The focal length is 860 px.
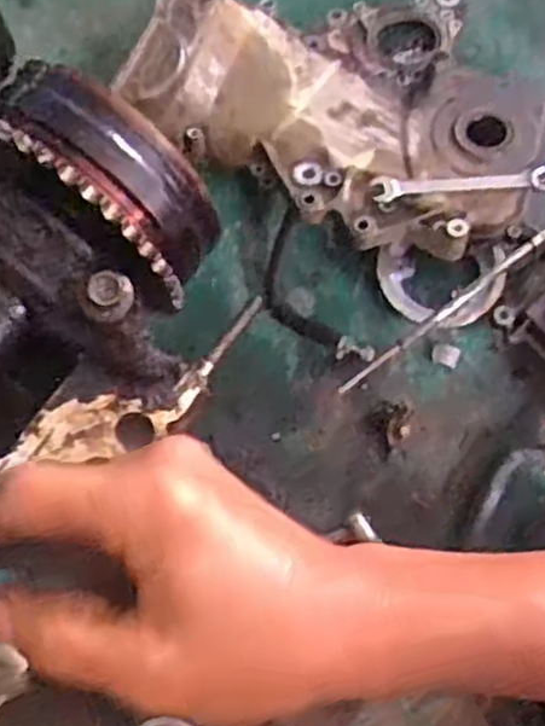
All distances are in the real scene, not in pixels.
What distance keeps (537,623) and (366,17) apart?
78.0 centimetres

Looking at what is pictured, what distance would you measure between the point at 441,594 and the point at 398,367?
0.558 metres

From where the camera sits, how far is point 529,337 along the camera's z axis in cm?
77.7

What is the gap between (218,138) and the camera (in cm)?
83.7

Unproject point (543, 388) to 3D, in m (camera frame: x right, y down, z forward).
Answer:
(0.251, 0.026, 0.799)

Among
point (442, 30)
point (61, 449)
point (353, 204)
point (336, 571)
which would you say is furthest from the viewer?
point (442, 30)

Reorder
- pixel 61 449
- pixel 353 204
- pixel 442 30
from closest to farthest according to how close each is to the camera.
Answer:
pixel 61 449 → pixel 353 204 → pixel 442 30

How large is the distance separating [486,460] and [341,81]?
1.266ft

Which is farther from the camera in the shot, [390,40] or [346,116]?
[390,40]

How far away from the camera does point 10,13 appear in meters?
1.031

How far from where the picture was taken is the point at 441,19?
0.898 metres

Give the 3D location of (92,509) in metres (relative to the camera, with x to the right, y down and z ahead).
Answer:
(-0.050, 0.041, 0.233)

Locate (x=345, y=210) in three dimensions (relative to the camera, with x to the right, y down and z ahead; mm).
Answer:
(66, -135, 803)

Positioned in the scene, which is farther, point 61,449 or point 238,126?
point 238,126

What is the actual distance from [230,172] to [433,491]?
359 millimetres

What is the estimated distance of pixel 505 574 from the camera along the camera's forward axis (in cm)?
27.4

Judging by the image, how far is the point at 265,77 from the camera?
2.796ft

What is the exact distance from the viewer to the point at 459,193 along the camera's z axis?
786mm

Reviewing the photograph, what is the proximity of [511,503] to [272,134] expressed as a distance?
1.333 ft

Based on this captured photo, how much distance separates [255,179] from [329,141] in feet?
0.251

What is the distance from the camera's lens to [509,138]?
0.820m

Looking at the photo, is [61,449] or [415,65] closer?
[61,449]

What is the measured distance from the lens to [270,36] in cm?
87.2
